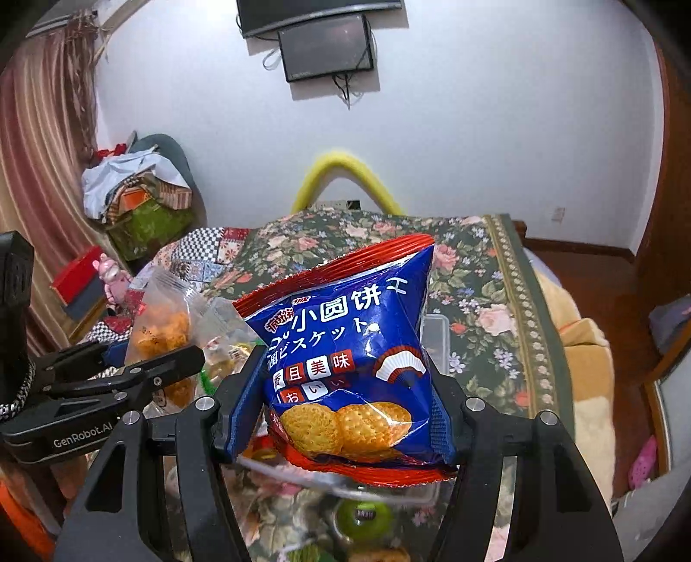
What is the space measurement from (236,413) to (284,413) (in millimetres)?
19

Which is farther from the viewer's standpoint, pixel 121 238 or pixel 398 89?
pixel 121 238

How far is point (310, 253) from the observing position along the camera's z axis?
0.473m

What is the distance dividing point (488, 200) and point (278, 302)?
1.447 metres

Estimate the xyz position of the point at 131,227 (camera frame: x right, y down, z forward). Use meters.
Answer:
(-1.149, -0.331, 1.132)

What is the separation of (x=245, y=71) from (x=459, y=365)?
58.11 inches

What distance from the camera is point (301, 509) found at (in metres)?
0.174

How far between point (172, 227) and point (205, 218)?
0.293 metres

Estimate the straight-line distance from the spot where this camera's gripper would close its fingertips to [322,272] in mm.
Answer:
48

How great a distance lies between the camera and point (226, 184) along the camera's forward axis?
4.626ft

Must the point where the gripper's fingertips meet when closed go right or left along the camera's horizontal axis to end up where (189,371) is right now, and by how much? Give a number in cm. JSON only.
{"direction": "left", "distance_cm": 9.0}

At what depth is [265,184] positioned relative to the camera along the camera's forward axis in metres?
1.380

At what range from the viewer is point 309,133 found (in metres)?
1.160

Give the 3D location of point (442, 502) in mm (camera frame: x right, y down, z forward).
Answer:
(90, 185, 160)

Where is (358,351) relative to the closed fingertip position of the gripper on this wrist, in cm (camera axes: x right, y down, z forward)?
(0.5, -1.7, -4.8)

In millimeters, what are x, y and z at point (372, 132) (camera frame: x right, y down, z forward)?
(164, -729, 1109)

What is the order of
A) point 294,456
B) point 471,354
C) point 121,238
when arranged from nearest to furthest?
point 294,456 → point 471,354 → point 121,238

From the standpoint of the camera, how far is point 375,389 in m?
0.080

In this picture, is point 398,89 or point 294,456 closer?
point 294,456

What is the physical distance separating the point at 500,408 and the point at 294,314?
0.777 ft

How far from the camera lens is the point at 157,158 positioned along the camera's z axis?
1.118 meters

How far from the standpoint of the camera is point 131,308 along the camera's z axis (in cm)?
74.6

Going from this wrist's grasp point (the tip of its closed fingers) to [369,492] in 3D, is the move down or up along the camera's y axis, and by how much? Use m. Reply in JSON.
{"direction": "down", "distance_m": 0.098}

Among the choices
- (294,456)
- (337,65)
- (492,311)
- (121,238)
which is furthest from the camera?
(121,238)

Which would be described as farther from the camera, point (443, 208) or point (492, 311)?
point (443, 208)

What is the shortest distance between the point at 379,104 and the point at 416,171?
1.249 ft

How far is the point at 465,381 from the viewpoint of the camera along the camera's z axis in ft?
0.813
